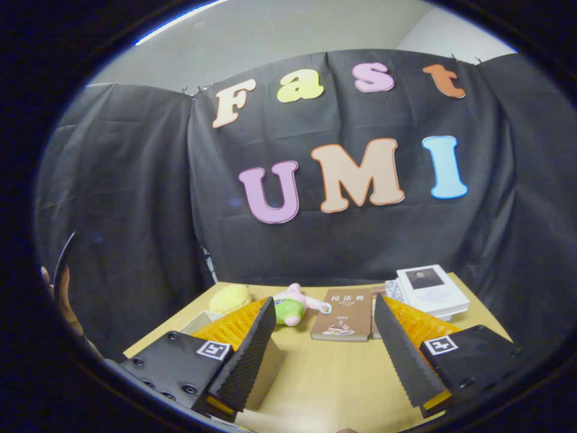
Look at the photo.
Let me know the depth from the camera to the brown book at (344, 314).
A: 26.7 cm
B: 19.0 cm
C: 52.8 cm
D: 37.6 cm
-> C
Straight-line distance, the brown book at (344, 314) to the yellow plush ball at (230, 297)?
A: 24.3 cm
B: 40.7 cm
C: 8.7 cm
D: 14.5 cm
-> B
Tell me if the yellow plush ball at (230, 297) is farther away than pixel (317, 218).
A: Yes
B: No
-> B
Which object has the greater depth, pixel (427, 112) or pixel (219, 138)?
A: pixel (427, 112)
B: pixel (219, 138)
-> B
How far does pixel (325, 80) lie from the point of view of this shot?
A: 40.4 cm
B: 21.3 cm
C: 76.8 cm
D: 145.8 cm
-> C
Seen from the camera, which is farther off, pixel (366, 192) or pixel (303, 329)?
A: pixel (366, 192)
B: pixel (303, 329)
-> A
